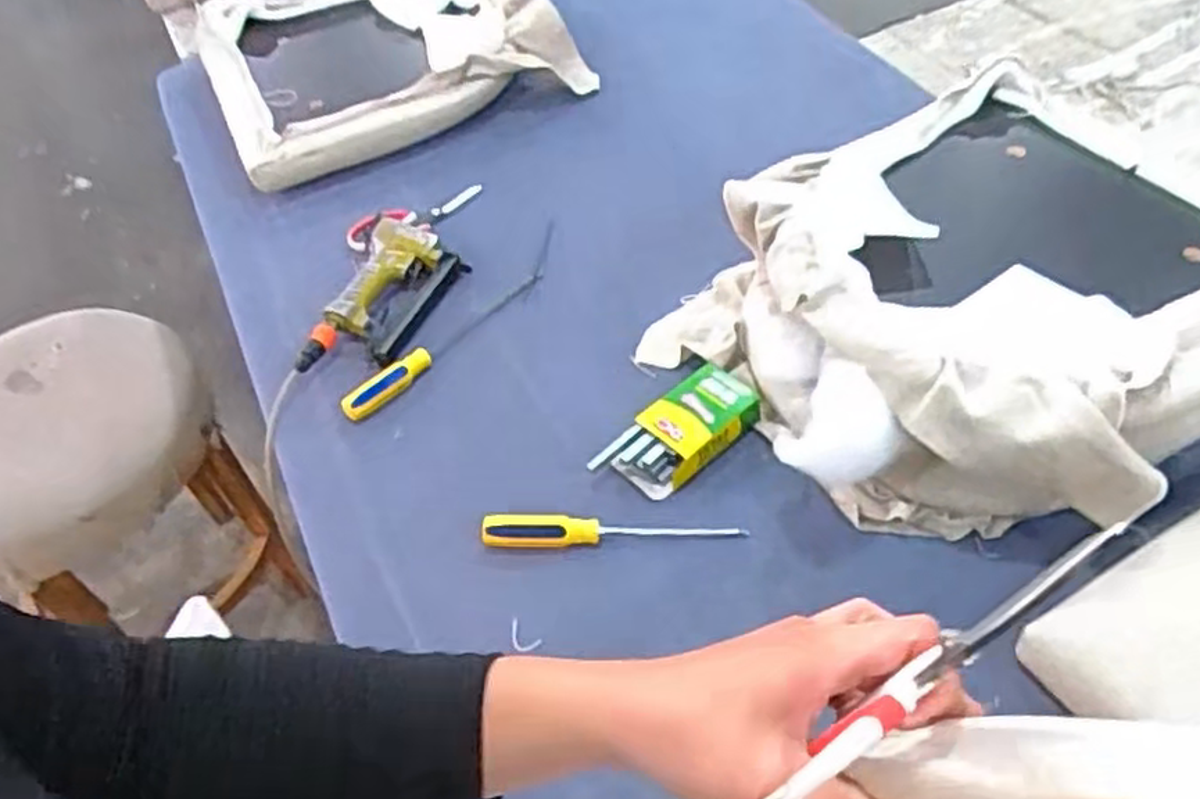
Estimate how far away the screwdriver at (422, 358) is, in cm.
109.3
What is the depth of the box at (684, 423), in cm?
96.3
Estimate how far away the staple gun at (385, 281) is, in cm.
114.4
